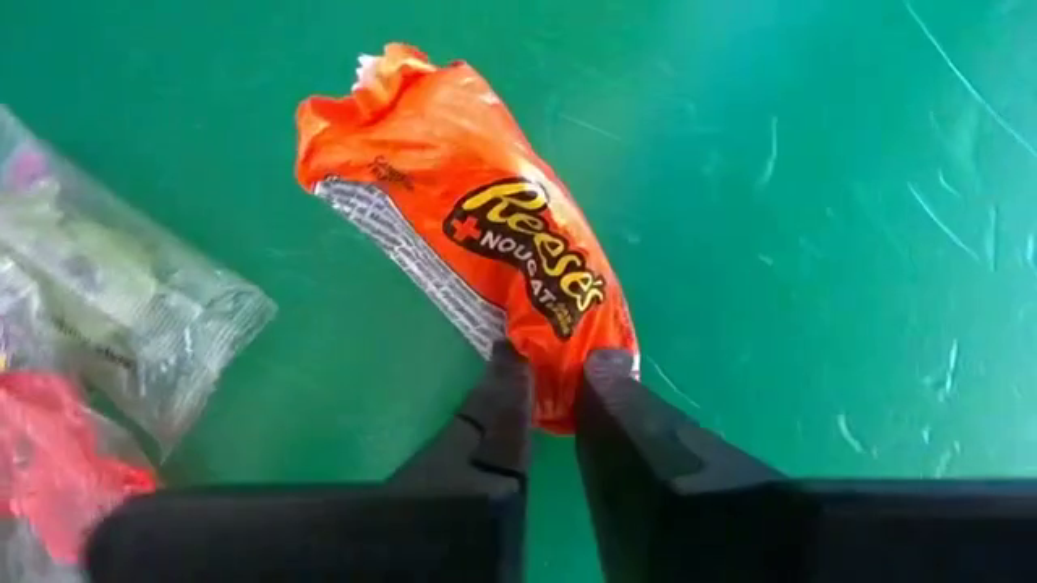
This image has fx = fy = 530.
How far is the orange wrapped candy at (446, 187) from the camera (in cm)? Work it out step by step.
Physical span ≈ 6.7 cm
Endpoints: (352, 91), (605, 349)
Span in the image = √((605 - 352)² + (349 - 91)²) = 361 px
Depth = focal length · physical span / span in the image = 530 · 6.7 / 361 = 9.8 cm
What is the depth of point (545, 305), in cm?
9.8
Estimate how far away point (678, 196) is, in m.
0.114
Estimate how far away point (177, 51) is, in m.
0.117
